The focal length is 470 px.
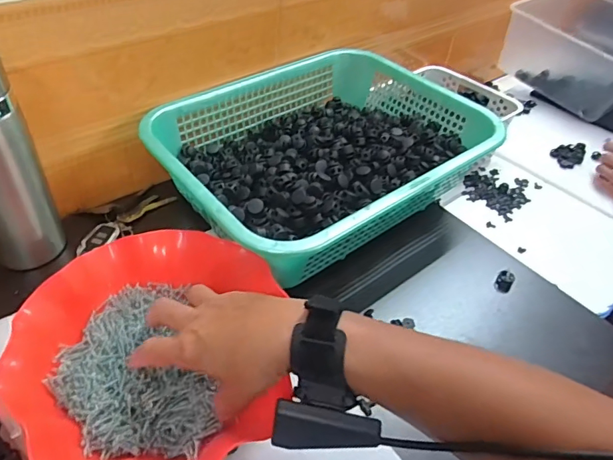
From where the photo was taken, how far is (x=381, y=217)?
0.518m

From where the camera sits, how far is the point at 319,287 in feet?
1.751

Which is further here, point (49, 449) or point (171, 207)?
point (171, 207)

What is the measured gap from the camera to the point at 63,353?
390mm

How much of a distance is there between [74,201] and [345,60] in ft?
1.446

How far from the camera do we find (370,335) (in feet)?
1.025

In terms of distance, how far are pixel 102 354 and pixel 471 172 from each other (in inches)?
28.58

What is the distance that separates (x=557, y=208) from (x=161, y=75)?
0.714m

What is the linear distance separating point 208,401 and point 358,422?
127 mm

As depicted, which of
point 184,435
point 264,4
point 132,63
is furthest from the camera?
point 264,4

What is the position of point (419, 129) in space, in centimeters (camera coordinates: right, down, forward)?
(15.1, -13.7, 62.3)

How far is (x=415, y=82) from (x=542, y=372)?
0.471 m

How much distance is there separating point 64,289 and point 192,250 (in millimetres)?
119

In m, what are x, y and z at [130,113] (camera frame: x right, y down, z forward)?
(-0.219, -0.146, 0.556)

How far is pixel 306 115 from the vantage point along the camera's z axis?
69.3cm

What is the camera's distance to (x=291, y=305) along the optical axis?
0.319 meters

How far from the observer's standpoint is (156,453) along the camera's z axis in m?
0.363

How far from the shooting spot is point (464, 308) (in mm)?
519

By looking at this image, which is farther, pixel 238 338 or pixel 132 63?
pixel 132 63

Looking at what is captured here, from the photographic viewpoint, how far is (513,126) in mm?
1016

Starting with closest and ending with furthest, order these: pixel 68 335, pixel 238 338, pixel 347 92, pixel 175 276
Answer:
pixel 238 338 → pixel 68 335 → pixel 175 276 → pixel 347 92

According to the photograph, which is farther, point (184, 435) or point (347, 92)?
point (347, 92)

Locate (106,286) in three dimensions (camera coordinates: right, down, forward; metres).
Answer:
(-0.190, 0.052, 0.439)
